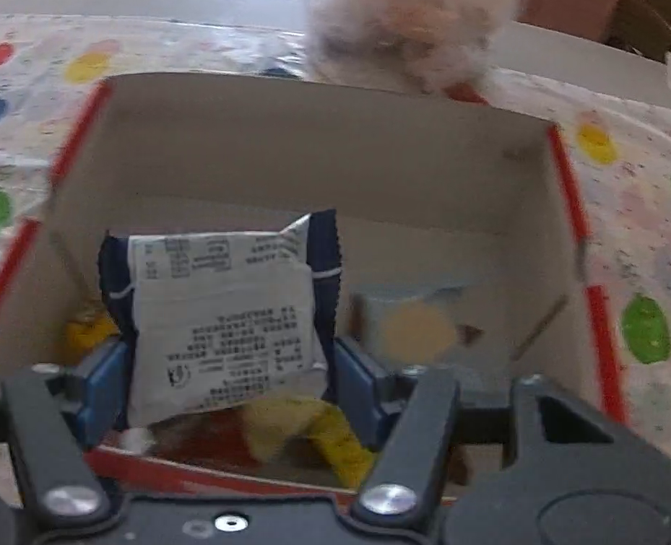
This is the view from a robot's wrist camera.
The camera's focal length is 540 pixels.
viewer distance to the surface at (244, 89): 30.3 centimeters
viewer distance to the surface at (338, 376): 13.1 centimeters
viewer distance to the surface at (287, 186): 36.1 centimeters
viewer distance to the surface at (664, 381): 32.7 centimeters
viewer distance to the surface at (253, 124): 32.3 centimeters
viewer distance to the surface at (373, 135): 32.4 centimeters
